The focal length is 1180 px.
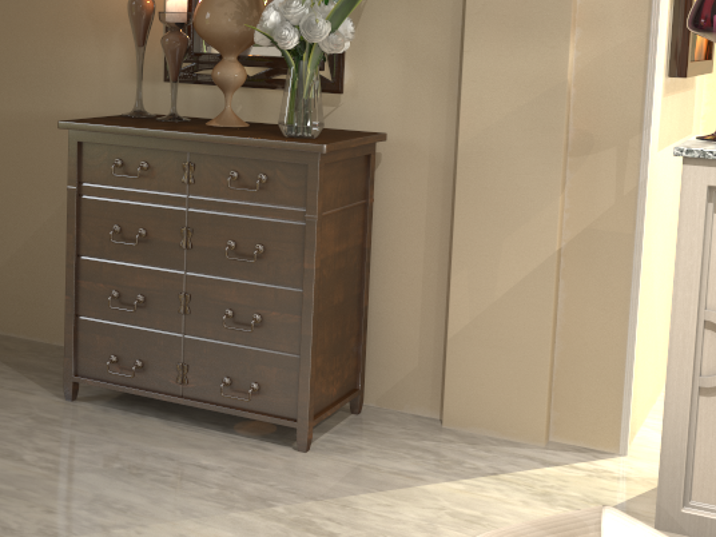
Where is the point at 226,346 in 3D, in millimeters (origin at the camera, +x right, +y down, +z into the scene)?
(-352, 208, 3179)

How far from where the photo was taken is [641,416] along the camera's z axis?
3.49 m

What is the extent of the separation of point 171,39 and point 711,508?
1.85 metres

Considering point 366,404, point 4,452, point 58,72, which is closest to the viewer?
point 4,452

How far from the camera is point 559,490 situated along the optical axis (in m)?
3.00

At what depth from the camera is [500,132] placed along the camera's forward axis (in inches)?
125

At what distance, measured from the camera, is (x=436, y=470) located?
3.07m

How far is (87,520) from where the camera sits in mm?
2645

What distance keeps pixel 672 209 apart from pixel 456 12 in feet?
3.11

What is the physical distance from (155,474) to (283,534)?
44cm

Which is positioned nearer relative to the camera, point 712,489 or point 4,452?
point 712,489

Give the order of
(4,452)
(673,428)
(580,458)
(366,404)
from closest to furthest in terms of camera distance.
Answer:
(673,428), (4,452), (580,458), (366,404)

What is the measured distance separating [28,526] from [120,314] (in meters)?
0.83

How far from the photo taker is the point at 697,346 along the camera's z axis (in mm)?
2725

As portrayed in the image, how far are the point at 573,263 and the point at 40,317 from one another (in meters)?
1.81

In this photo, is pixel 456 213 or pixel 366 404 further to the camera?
pixel 366 404

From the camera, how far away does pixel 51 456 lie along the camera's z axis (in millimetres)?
2993

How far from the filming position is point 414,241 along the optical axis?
340 centimetres

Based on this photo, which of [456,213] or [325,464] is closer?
[325,464]

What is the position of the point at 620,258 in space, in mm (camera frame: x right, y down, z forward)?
(686, -30, 3183)

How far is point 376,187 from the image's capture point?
3.41 meters

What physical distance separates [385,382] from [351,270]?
1.32ft

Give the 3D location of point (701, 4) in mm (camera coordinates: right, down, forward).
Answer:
(792, -610, 2752)
